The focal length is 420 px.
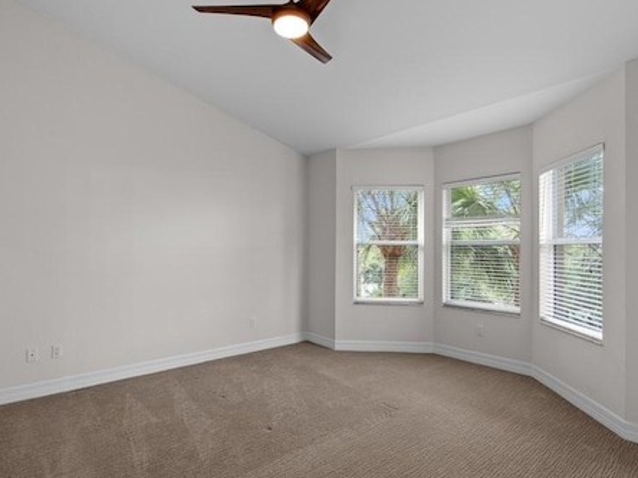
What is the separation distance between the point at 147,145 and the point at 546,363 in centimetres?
449

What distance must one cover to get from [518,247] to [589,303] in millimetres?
1106

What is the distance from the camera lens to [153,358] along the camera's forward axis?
14.1 ft

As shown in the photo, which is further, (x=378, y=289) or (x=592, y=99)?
(x=378, y=289)

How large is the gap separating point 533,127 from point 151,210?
3980 mm

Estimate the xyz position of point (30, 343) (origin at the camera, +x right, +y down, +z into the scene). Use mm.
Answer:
(-2508, 915, 3563)

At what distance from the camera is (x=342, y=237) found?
17.6 ft

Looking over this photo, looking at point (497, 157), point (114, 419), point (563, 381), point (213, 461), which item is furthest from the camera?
point (497, 157)

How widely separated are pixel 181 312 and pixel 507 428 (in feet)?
10.8

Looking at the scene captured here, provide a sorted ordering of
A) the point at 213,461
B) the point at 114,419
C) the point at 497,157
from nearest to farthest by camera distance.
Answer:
the point at 213,461, the point at 114,419, the point at 497,157

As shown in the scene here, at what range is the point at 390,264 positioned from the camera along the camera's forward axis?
5351 millimetres

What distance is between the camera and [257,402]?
3.54 meters

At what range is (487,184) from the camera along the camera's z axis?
475 centimetres

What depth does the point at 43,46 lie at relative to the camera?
3687 millimetres

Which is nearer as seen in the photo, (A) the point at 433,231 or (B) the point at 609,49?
(B) the point at 609,49

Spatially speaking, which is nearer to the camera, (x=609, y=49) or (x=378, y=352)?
(x=609, y=49)

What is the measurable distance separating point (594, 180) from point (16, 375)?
5.05m

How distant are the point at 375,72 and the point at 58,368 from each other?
3.84 m

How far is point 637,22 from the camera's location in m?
2.62

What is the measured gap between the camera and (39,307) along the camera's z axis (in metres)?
3.61

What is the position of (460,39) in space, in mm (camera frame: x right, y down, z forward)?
(1003, -1418, 3045)

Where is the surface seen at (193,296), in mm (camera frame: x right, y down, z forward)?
(-1410, 646, 4644)

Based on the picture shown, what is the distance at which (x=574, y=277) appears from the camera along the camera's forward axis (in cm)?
368
